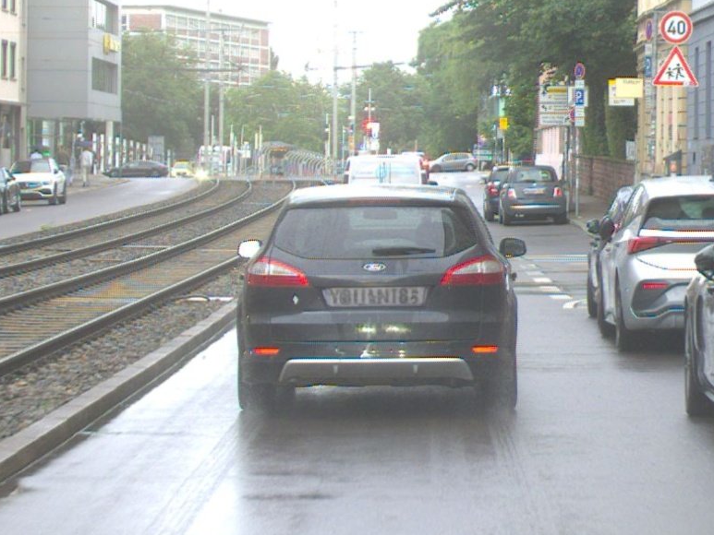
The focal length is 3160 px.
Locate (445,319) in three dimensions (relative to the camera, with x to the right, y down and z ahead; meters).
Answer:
(0.54, 0.32, 19.28)

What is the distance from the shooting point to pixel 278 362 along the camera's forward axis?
63.4 ft

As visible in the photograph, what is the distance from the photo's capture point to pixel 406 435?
18727 millimetres

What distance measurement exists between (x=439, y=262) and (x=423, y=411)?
3.27 feet

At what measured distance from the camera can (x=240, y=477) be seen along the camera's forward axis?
617 inches

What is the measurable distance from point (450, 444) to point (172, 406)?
3.55 meters

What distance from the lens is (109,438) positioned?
18.9m

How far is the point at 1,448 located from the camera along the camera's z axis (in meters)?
16.6

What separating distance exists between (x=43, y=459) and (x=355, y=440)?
3385 millimetres

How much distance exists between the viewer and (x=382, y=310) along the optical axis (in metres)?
19.0

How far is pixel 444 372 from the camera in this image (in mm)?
19160

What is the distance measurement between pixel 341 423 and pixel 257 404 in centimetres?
59

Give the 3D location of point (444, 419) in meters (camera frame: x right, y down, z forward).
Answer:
(0.54, 0.93, 19.57)

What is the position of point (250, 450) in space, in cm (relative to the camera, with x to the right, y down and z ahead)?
(-64, 109, 1908)

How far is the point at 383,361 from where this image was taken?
62.8ft

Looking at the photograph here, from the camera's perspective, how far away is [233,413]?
65.1 feet
